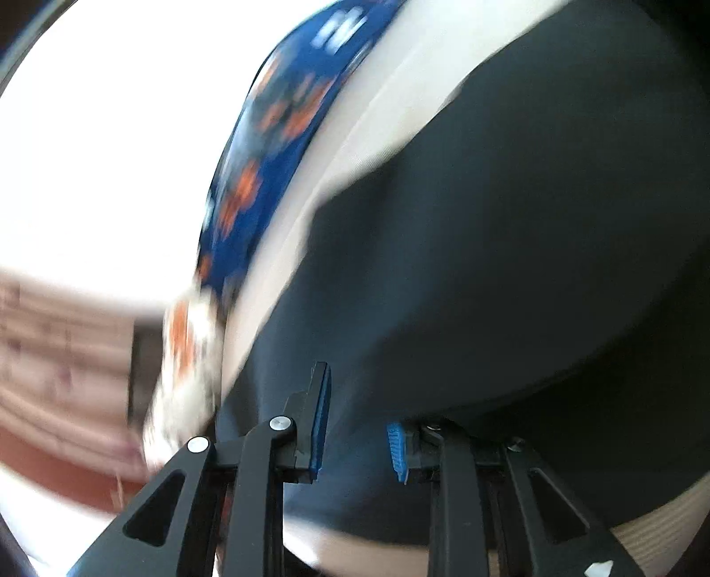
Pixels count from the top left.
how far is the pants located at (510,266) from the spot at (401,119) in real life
17.9 cm
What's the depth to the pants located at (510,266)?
9.4 cm
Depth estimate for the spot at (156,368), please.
92.5 cm
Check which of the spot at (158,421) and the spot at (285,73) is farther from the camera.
The spot at (158,421)
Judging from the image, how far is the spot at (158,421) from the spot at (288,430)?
87.8 cm
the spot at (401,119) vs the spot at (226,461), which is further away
The spot at (401,119)
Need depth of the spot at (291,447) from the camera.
7.4 cm
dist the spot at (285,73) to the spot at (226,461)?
46.2 cm
